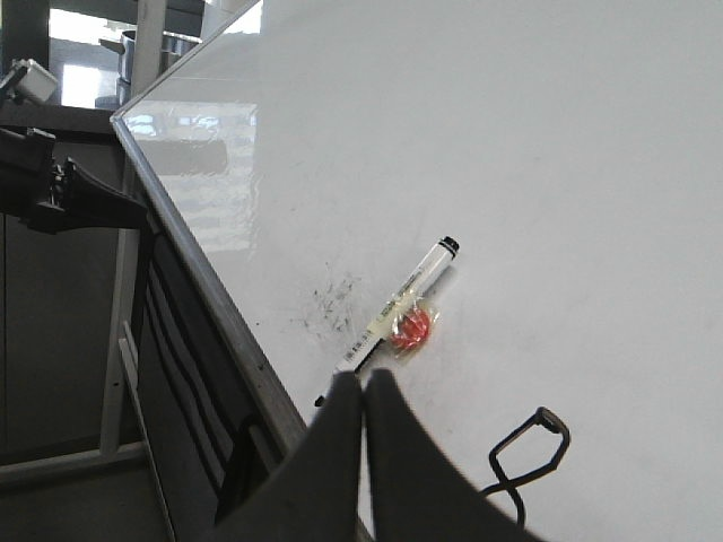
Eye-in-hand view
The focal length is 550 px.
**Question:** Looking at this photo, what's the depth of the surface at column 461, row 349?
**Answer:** The camera is 344 mm from the surface at column 461, row 349.

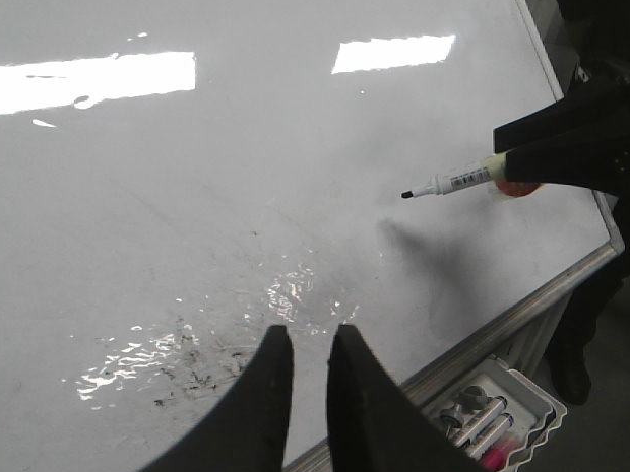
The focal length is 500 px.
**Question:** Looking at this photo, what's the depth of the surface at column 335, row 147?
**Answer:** The camera is 348 mm from the surface at column 335, row 147.

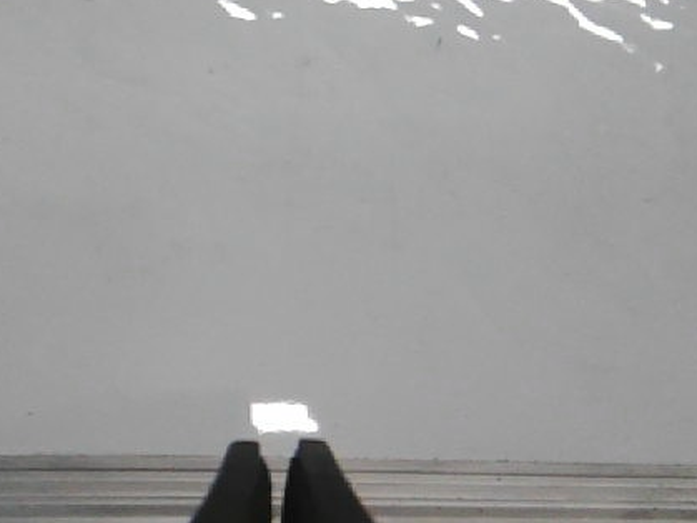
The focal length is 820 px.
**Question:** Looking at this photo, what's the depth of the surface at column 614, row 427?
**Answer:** The camera is 185 mm from the surface at column 614, row 427.

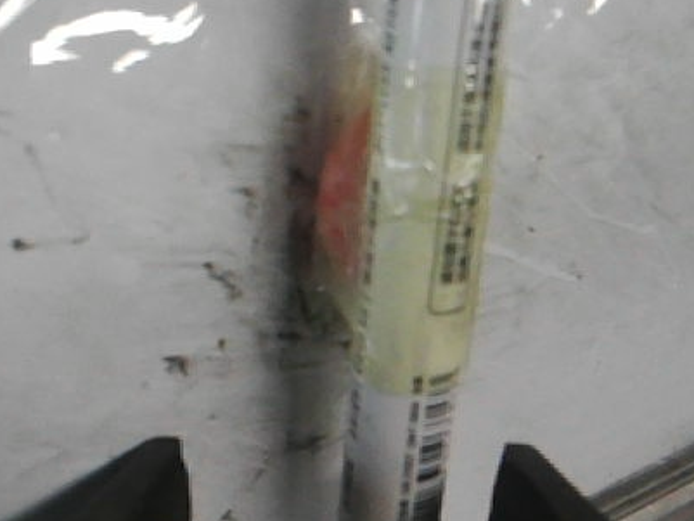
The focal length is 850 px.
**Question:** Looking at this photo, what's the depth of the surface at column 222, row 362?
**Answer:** The camera is 125 mm from the surface at column 222, row 362.

